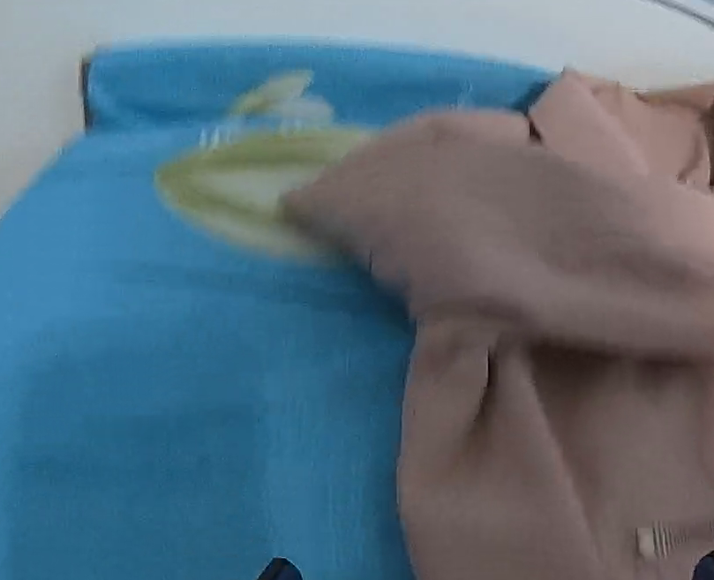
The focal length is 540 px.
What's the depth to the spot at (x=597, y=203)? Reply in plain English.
Its depth is about 8.1 inches.
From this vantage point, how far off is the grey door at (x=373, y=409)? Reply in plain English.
I can't see the grey door here.
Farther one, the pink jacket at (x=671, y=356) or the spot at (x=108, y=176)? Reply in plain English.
I think the spot at (x=108, y=176).
